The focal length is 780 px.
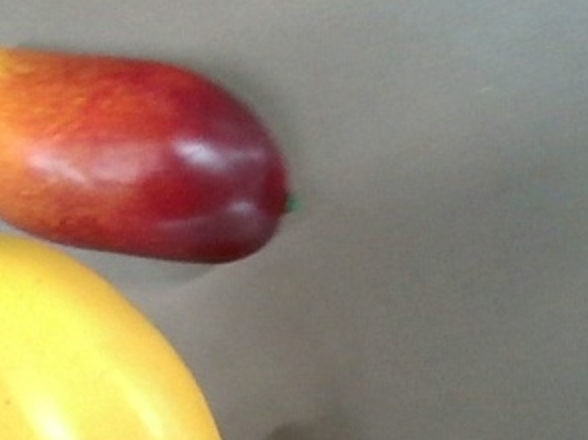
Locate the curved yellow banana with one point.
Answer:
[77, 433]

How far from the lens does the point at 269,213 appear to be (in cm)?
26.0

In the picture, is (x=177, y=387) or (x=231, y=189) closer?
(x=177, y=387)

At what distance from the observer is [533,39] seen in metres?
0.309

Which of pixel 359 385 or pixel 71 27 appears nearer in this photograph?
pixel 71 27

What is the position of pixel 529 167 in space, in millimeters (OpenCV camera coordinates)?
(88, -19, 312)

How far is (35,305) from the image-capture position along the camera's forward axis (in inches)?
4.82

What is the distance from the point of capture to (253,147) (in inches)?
9.99

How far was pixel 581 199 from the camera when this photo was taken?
31.6 centimetres

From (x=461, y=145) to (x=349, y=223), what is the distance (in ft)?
0.167

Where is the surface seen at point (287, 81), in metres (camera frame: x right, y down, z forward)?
(-0.004, -0.051, 0.298)

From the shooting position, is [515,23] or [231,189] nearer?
[231,189]

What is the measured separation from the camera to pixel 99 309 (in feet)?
0.417

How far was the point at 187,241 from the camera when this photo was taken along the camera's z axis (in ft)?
0.825

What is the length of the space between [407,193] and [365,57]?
0.053 meters

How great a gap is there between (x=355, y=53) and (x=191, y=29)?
0.061m

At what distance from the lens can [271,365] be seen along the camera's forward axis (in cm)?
30.4

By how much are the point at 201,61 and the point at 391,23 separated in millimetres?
71
